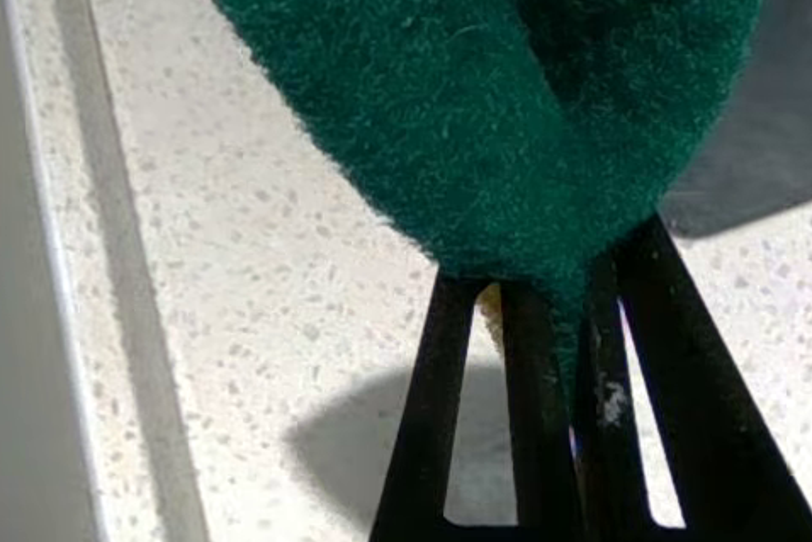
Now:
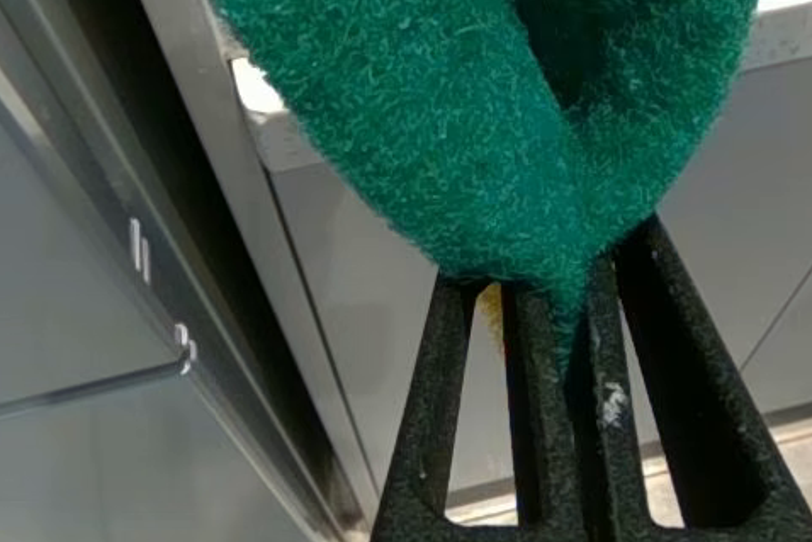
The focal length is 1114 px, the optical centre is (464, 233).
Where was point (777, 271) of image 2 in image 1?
out of view
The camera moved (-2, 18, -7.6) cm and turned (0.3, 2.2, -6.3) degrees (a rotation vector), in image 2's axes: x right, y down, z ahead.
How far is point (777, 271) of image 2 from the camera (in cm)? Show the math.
Same point in image 1: out of view, so can't triangulate
Depth by eye ≈ 72.5 cm
